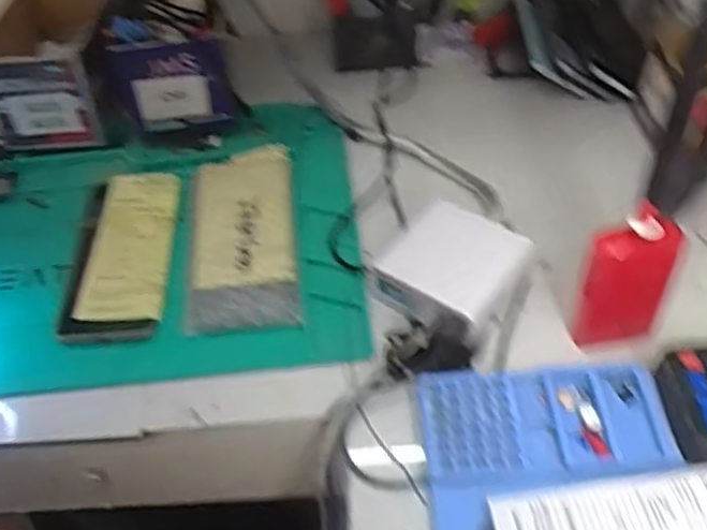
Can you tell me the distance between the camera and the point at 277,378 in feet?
1.733

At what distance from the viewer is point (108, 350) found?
549mm

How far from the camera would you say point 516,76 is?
0.757 metres

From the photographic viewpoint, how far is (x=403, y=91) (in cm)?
77.3

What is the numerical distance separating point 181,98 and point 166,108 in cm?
1.8

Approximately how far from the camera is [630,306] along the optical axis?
0.518 m

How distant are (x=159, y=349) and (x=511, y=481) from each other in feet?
0.859

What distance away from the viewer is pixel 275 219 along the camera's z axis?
60.9 cm

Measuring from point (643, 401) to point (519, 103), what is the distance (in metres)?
0.371

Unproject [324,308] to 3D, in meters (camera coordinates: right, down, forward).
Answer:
(-0.022, 0.032, 0.563)

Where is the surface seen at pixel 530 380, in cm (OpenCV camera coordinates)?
(11.7, 7.6, 50.7)

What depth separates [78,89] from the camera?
0.653 m

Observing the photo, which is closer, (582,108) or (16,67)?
(16,67)

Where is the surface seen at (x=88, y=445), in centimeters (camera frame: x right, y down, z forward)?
(-18.5, 12.6, 52.7)

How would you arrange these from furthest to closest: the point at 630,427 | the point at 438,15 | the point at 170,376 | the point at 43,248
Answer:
the point at 438,15
the point at 43,248
the point at 170,376
the point at 630,427

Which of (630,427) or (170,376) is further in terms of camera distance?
(170,376)

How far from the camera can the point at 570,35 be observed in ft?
2.611

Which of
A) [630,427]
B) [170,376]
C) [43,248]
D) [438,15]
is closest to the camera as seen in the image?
[630,427]

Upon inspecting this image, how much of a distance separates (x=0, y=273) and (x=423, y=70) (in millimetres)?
443

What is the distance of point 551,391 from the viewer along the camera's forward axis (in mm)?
499

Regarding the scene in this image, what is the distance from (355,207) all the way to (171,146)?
0.639ft

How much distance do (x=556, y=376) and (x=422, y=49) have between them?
0.387 meters

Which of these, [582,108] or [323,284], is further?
[582,108]
